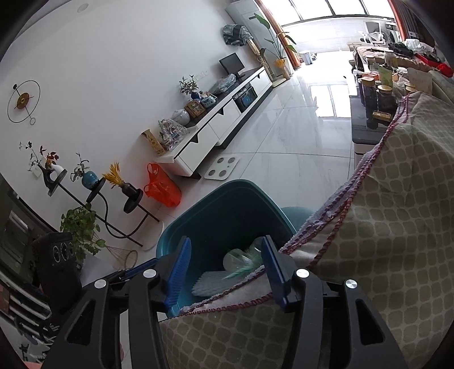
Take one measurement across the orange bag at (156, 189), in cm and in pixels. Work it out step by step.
Real size ≈ 24.9 cm
Opposite edges: (148, 197), (169, 178)
Apparent size = √((169 − 148)² + (197 − 178)²) = 28 px
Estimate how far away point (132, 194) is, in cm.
124.2
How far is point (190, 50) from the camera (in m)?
1.550
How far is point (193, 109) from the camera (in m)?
1.596
